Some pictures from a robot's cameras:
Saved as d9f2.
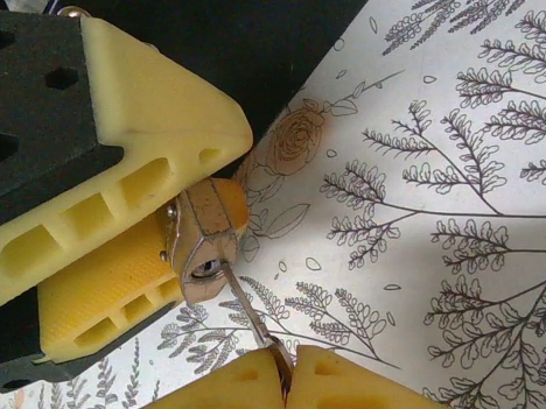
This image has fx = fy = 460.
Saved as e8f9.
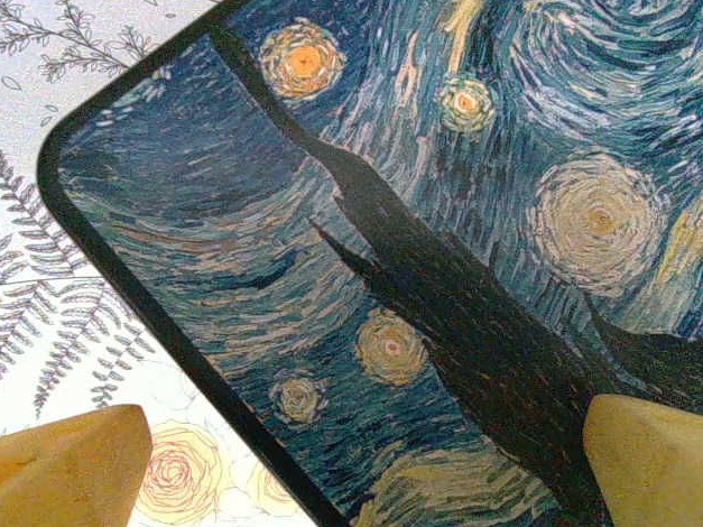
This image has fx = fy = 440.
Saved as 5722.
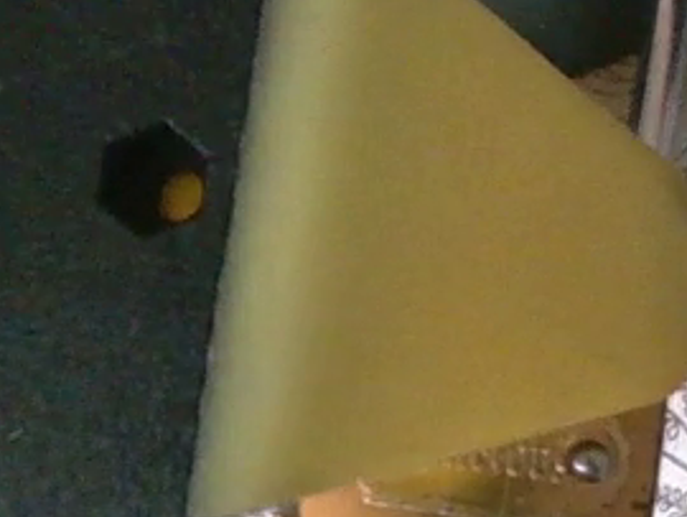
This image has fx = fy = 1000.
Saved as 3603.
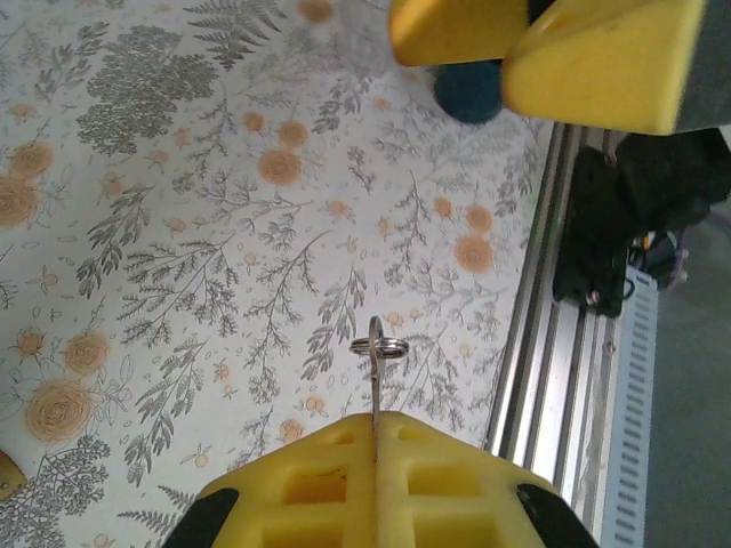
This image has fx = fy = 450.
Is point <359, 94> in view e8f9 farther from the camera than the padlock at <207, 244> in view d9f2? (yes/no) Yes
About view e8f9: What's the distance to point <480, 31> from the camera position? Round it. 12 cm
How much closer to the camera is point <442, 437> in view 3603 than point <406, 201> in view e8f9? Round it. 3 cm
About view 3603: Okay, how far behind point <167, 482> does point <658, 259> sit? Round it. 17 cm
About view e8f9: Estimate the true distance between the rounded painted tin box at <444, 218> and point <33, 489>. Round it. 10 cm
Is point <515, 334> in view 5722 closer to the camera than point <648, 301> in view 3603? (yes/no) Yes
